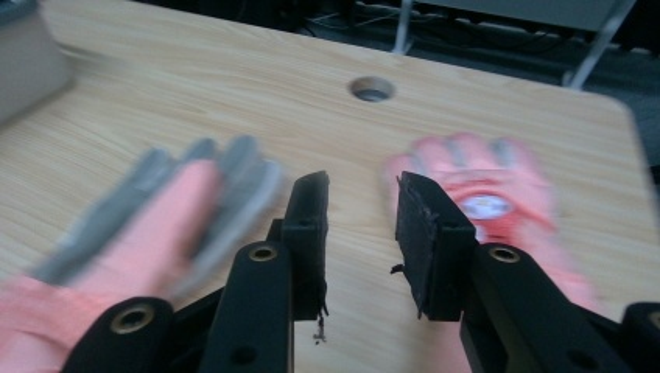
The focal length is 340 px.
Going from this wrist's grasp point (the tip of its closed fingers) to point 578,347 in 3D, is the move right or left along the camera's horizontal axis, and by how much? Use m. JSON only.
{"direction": "right", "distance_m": 0.027}

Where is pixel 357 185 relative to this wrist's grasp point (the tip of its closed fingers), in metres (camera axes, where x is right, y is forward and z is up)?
(0.013, 0.159, 0.007)

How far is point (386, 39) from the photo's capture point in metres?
1.730

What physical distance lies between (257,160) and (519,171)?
0.593 feet

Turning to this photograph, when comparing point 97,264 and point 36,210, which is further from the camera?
point 36,210

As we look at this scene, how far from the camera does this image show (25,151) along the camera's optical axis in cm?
29.7

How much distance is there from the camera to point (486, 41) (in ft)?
5.628

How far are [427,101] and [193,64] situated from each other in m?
0.271

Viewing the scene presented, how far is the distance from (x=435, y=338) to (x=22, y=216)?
30.1 centimetres

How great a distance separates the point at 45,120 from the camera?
1.071ft

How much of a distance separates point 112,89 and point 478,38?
72.09 inches

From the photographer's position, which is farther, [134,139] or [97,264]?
[134,139]

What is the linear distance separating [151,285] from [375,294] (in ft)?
0.419

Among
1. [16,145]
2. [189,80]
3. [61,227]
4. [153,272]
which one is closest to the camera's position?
[153,272]

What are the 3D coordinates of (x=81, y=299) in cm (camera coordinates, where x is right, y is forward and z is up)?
(-12.4, 16.8, -5.7)

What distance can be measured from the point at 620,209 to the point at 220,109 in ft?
1.160

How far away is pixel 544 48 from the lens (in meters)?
1.648

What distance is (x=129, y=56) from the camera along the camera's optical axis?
40.9 cm

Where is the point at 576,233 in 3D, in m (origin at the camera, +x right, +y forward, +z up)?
(0.178, 0.241, -0.034)

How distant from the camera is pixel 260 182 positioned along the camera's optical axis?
0.770 feet

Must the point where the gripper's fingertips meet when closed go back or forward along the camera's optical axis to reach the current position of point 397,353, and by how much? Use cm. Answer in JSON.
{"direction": "forward", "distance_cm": 7.6}

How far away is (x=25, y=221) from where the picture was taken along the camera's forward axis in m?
0.247

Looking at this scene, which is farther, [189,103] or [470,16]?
[470,16]

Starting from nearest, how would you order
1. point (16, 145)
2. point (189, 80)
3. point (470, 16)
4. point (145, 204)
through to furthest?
1. point (145, 204)
2. point (16, 145)
3. point (189, 80)
4. point (470, 16)

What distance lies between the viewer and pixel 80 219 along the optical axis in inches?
9.79

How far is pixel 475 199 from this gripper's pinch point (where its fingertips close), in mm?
117

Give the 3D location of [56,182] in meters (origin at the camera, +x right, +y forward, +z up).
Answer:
(-0.221, 0.272, 0.003)
